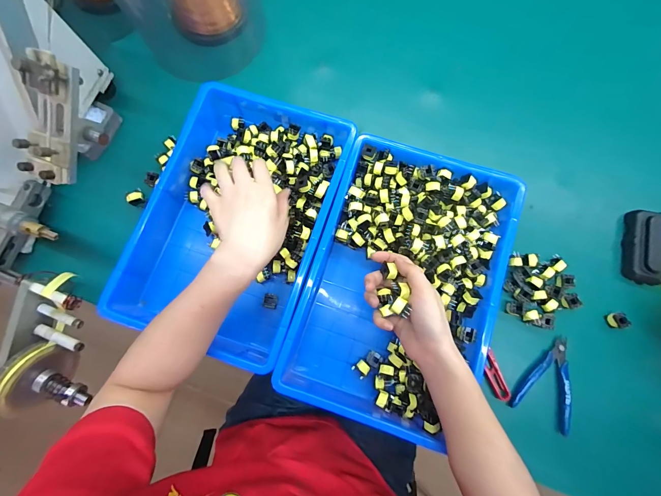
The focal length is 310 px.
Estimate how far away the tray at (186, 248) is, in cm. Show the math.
Endpoints: (302, 108), (212, 357)
Real size ≈ 39.9 cm
Size in pixels = √((302 - 212)² + (357 - 108)²) = 265 px
Distance from the camera = focal length × real size / size in pixels = 310 × 39.9 / 265 = 46.7 cm
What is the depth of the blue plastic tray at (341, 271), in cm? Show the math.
Endpoints: (453, 158), (360, 422)
Real size ≈ 39.3 cm
Size in pixels = √((453 - 360)² + (422 - 158)²) = 280 px
Distance from the camera = focal length × real size / size in pixels = 310 × 39.3 / 280 = 43.5 cm
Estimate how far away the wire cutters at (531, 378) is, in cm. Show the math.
Endpoints: (562, 337), (562, 435)
Real size ≈ 13.6 cm
Size in pixels = 435 - 337 = 98 px
Distance from the camera = focal length × real size / size in pixels = 310 × 13.6 / 98 = 43.0 cm
